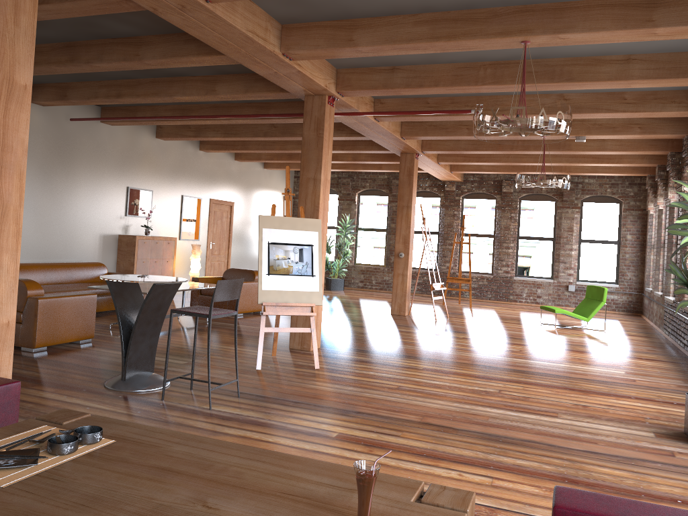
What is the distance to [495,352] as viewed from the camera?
783 cm

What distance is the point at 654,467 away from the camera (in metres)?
3.84

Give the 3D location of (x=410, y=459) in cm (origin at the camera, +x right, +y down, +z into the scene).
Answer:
(42, 143, 373)

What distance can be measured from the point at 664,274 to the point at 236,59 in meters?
9.18

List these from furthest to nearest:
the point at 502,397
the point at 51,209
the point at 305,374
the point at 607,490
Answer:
the point at 51,209 > the point at 305,374 > the point at 502,397 > the point at 607,490

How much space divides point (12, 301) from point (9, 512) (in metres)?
1.90

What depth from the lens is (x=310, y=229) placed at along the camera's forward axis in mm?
6501

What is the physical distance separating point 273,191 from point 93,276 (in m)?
7.10

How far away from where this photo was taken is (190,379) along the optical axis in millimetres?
4831

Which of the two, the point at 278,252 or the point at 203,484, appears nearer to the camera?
the point at 203,484

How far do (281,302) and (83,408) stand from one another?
2.28m

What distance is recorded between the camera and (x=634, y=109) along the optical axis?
7.29 m

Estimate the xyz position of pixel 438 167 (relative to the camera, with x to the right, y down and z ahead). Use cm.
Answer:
(208, -139, 1312)

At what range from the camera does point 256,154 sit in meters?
14.1

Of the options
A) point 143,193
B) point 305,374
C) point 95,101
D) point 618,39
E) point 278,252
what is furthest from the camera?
point 143,193

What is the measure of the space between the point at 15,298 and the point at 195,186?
32.4 feet

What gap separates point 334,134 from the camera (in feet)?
33.7

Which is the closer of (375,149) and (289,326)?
(289,326)

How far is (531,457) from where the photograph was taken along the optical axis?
3.89 m

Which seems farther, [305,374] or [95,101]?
[95,101]

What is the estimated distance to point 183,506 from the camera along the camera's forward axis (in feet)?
5.61

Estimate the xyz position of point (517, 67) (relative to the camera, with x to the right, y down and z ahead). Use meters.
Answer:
(1.85, -1.75, 6.38)

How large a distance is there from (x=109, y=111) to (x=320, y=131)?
485 centimetres
